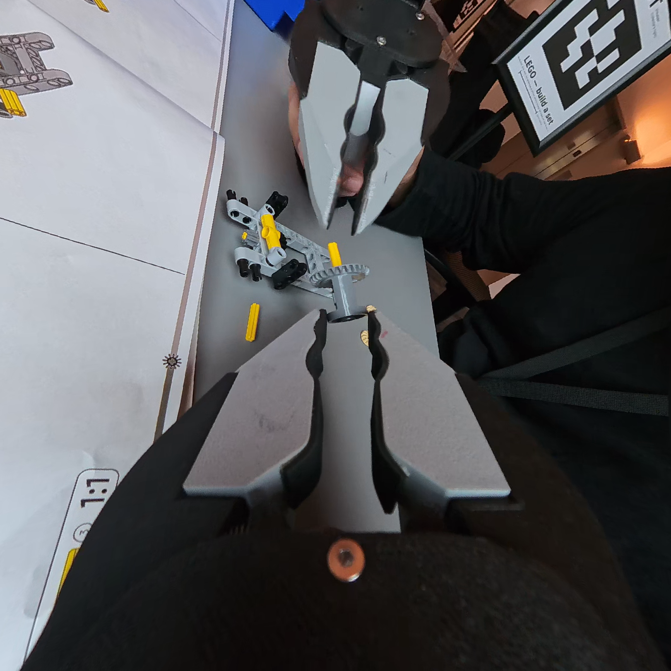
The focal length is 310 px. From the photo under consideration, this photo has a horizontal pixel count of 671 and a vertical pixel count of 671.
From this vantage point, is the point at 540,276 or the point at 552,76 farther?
the point at 552,76

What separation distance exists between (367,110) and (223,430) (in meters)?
0.209

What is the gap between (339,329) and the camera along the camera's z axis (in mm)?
224

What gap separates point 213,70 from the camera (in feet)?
0.798

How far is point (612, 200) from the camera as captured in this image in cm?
32.4

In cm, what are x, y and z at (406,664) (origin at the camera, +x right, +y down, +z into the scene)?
(0.9, 4.2, 3.9)

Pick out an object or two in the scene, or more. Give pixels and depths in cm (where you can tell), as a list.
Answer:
- framed marker sign [593,51]: 63.3 cm
- loose yellow axle [252,322]: 17.1 cm
- small tan gear [365,336]
- dark grey gear housing [344,292]: 14.2 cm
- grey table [255,131]: 25.6 cm

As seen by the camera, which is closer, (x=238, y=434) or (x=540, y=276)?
(x=238, y=434)

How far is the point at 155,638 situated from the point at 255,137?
0.290 m

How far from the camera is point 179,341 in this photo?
5.22 inches

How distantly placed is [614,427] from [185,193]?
1.071 ft

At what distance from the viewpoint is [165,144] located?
16.6 centimetres

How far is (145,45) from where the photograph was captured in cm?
20.4

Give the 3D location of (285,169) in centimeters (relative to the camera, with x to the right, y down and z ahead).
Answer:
(-4.0, -13.5, 26.3)

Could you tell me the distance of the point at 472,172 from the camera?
407 millimetres

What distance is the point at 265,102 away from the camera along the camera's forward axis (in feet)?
0.941

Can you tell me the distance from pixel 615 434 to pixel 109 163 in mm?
354

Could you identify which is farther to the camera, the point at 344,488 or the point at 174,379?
the point at 344,488
